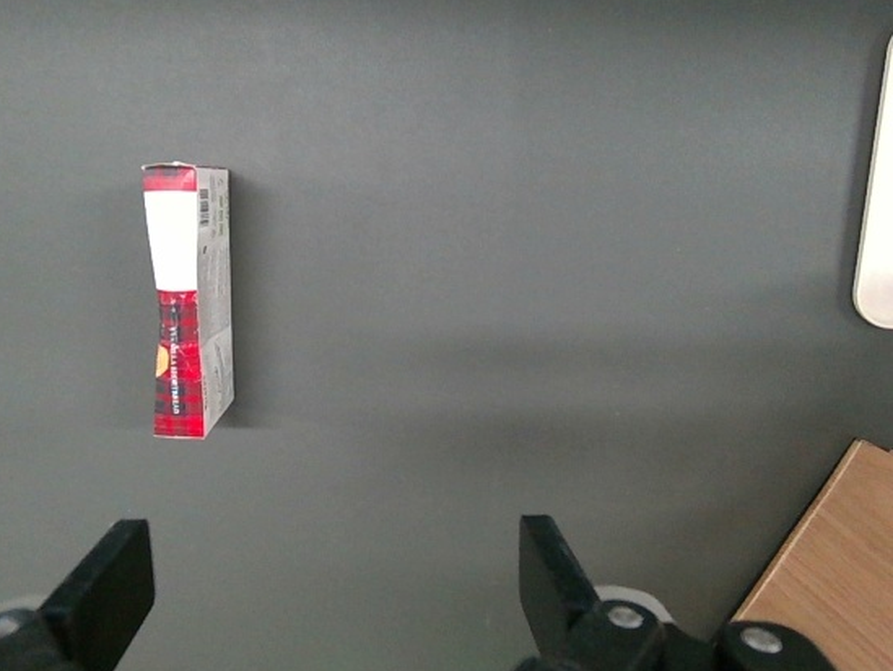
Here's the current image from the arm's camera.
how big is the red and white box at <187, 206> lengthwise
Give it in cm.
20.8
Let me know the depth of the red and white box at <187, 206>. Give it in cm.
44.0
